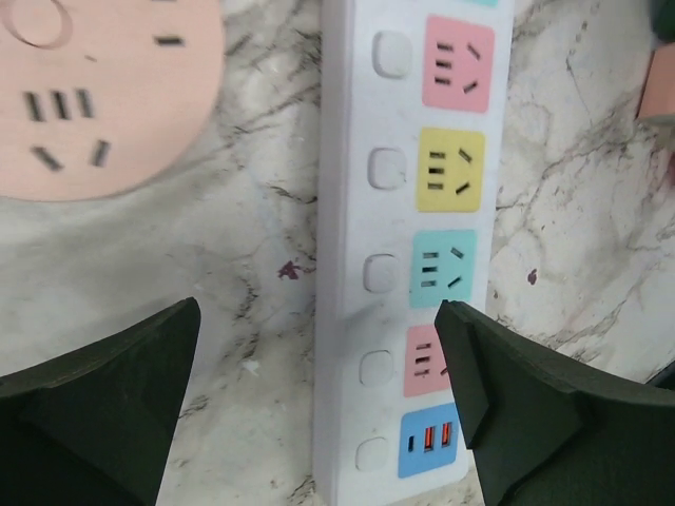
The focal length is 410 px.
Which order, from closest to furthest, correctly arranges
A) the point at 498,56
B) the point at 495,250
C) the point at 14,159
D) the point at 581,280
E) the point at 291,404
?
the point at 14,159 < the point at 498,56 < the point at 291,404 < the point at 495,250 < the point at 581,280

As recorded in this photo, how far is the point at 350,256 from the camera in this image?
16.3cm

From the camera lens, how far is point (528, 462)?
85mm

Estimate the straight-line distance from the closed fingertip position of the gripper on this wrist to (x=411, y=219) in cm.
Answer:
5.4

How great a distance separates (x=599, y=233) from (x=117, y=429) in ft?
0.933

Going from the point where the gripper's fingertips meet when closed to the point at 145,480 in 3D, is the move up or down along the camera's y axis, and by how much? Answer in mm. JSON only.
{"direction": "down", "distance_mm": 39}

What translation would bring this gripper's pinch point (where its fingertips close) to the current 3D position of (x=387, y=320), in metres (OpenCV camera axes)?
(0.027, 0.008, 0.026)

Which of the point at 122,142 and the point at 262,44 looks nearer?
the point at 122,142

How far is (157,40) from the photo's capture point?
0.124m

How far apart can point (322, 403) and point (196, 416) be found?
55mm

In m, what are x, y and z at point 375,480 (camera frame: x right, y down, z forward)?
(0.016, 0.102, 0.188)

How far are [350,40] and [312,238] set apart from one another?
0.082 meters

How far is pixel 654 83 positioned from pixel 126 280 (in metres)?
0.314

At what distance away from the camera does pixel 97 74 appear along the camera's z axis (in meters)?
0.119

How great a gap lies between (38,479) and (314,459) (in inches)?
5.84

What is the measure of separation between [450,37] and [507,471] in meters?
0.153

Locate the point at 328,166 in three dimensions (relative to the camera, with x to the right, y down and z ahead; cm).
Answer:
(-0.5, -3.8, 17.0)

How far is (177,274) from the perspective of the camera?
0.545 ft

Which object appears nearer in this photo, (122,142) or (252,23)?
(122,142)

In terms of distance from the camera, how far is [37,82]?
0.374 feet

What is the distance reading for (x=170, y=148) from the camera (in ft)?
0.429

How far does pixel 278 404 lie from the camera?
0.640 ft

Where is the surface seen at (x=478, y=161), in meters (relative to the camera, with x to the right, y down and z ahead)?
(0.059, -0.042, 0.178)

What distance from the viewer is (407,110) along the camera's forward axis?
0.161 metres

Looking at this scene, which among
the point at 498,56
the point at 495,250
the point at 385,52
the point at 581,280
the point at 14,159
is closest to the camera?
the point at 14,159

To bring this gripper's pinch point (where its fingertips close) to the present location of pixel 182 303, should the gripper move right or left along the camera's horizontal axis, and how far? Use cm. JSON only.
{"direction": "left", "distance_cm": 4.7}

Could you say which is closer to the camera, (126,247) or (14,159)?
(14,159)
